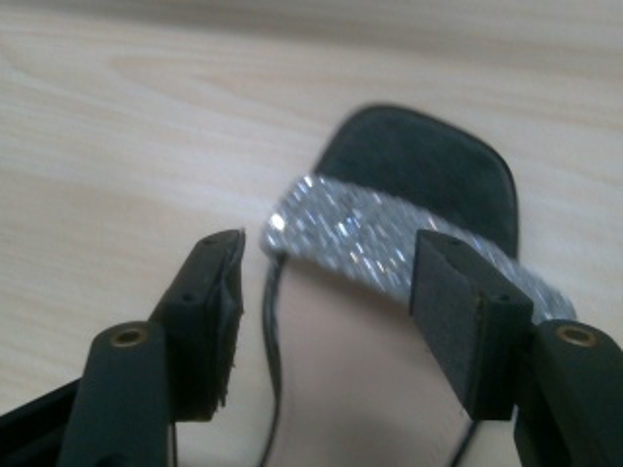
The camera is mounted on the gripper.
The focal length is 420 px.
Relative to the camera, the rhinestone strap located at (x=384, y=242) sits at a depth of 12.6 centimeters.
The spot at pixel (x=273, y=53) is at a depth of 19.4 centimeters.
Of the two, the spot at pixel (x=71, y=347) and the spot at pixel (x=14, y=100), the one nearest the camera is the spot at pixel (x=71, y=347).
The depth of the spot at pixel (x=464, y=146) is 15.4 centimeters.
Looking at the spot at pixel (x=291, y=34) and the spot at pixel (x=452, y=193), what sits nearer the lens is the spot at pixel (x=452, y=193).
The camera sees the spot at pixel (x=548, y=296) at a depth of 11.9 centimeters.
